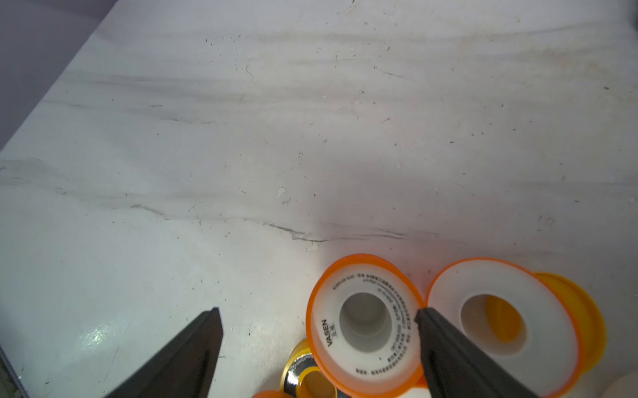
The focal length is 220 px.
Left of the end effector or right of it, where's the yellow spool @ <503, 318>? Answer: right
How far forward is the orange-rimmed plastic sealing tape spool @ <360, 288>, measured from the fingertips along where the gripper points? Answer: 1.5 in
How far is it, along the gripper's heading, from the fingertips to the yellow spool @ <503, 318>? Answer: 1.4 in
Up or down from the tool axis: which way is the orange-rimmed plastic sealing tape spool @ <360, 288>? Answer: down
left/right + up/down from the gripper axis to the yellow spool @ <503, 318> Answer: 4.8 in to the right, 1.8 in down
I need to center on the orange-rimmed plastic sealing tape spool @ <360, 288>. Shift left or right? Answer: right
